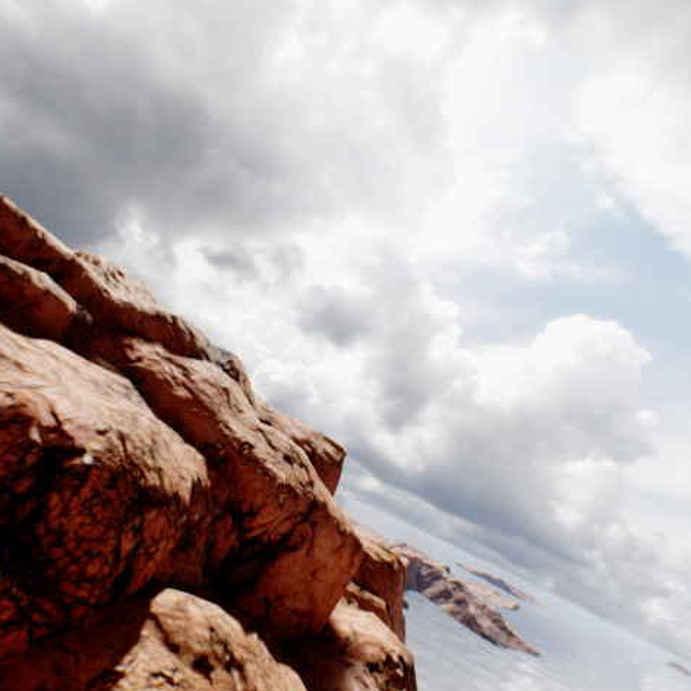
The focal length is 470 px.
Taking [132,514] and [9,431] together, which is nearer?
[9,431]

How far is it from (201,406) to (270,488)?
277 inches

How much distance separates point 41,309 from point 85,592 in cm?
1576

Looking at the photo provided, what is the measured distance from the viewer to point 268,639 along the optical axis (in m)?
24.7

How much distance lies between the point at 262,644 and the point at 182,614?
5609 millimetres

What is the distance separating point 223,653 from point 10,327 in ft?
60.8

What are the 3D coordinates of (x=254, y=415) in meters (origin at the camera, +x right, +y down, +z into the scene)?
(-7.13, 5.44, 35.41)

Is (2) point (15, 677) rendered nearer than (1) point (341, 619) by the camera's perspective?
Yes

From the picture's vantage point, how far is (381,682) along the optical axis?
31637 millimetres

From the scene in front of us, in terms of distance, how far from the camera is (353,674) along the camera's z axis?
99.5ft

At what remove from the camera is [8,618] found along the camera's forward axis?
45.8 ft

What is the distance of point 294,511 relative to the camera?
3123cm

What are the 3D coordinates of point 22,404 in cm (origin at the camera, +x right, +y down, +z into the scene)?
(-1157, 215, 1589)

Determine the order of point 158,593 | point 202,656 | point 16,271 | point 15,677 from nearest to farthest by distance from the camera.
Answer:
point 15,677 < point 202,656 < point 158,593 < point 16,271

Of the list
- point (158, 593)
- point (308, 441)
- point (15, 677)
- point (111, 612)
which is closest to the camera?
point (15, 677)

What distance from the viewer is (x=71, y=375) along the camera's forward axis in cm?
2240

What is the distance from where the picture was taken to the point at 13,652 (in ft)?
47.0

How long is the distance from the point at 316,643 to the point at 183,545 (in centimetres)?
1563

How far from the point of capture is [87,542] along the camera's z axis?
639 inches

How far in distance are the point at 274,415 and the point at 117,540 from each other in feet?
78.0

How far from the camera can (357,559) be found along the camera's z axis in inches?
1432

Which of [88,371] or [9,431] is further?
[88,371]

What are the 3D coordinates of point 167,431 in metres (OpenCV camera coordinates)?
(-10.46, 5.07, 26.53)
